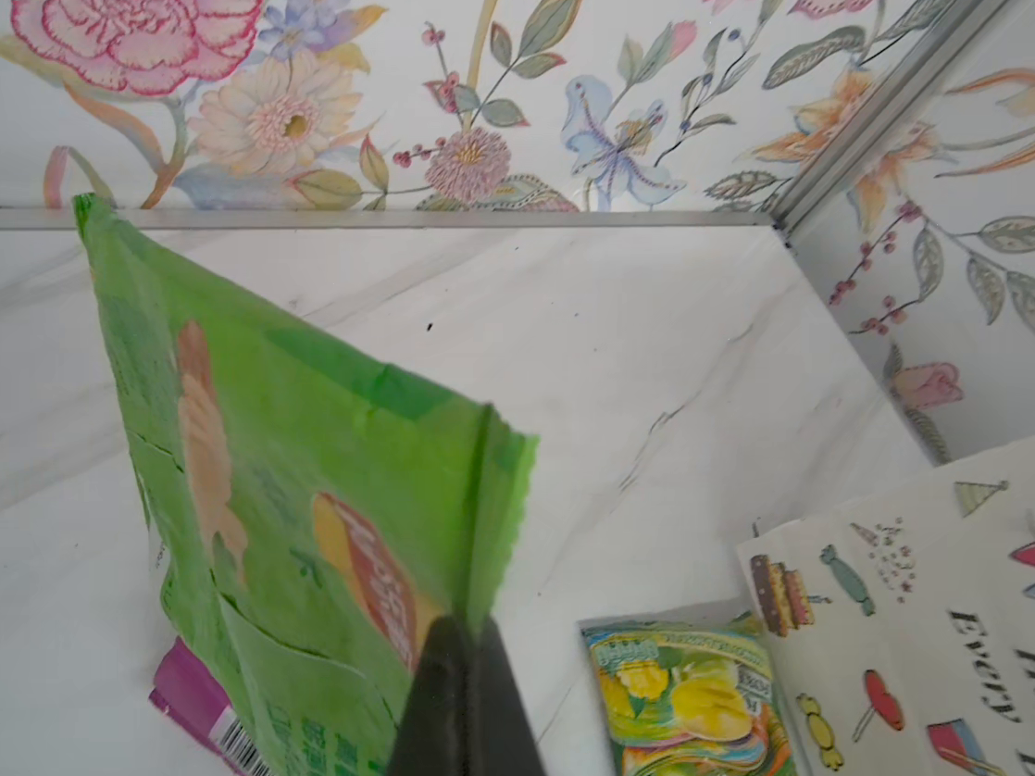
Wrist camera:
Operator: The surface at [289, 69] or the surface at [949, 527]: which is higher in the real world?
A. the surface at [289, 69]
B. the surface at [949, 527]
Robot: B. the surface at [949, 527]
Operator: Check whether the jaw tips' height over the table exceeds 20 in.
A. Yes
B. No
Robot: B. No
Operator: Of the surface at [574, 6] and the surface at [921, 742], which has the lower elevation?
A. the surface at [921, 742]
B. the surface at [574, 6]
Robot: A. the surface at [921, 742]
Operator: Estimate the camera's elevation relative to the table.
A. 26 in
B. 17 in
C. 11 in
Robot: B. 17 in
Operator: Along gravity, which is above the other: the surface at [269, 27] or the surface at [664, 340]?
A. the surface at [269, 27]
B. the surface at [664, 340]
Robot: A. the surface at [269, 27]
